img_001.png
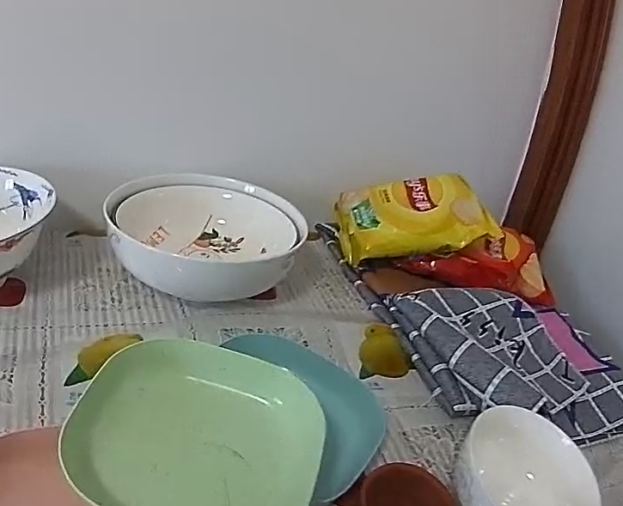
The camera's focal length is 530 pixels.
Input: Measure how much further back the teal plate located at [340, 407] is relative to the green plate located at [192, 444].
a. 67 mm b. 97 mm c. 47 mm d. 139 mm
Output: b
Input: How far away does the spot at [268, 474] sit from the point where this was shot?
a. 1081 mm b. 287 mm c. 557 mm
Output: b
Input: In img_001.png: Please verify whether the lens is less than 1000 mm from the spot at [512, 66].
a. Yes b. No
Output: a
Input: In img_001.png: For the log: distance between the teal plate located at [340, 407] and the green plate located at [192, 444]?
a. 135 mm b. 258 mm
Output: a
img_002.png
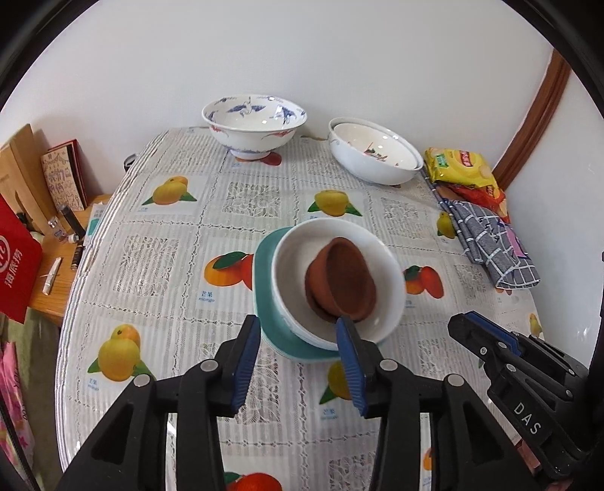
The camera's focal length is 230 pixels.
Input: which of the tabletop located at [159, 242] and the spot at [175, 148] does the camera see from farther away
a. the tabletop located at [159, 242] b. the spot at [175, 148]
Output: b
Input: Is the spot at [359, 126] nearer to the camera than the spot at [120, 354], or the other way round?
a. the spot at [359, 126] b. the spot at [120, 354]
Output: b
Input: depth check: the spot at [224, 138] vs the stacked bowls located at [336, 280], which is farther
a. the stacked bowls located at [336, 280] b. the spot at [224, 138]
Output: b
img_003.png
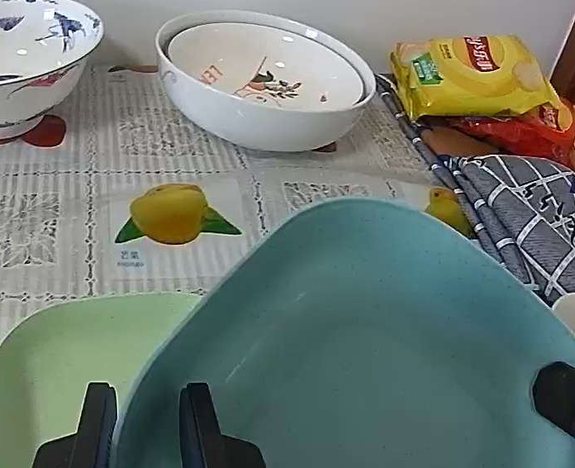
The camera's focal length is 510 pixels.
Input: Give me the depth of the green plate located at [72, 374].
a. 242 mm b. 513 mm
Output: a
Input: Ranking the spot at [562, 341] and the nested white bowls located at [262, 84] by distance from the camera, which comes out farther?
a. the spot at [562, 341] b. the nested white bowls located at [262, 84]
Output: b
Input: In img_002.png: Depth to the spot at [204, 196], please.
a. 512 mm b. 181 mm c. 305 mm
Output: c
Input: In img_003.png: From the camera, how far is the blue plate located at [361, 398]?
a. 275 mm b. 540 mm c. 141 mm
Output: c
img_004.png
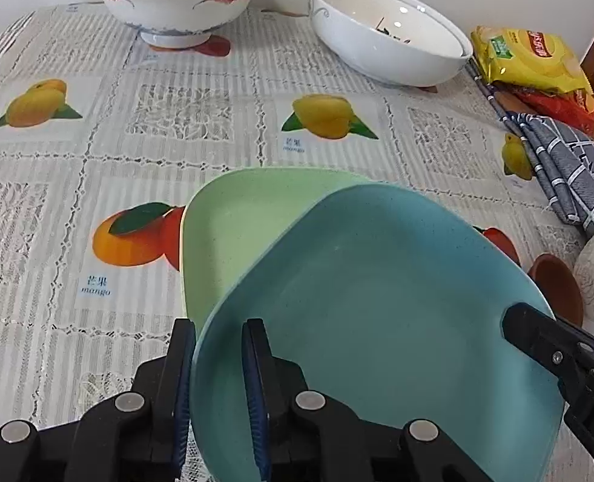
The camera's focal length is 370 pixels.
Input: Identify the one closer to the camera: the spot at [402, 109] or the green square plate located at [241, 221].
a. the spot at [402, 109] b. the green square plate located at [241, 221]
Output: b
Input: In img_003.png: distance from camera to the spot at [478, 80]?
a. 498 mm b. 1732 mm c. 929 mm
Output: a
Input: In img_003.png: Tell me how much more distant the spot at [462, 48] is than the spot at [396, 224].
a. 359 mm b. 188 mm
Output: a
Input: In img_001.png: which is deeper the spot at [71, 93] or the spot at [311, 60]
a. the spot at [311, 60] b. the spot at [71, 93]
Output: a
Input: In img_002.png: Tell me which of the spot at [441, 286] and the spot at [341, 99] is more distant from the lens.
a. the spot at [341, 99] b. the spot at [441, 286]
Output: a
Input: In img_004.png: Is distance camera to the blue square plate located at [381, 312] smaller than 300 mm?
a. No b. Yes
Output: b
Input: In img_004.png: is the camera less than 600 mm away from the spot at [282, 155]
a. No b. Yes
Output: b
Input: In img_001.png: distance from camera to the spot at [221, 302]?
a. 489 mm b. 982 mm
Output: a
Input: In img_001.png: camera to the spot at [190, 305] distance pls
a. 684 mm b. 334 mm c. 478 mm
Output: c
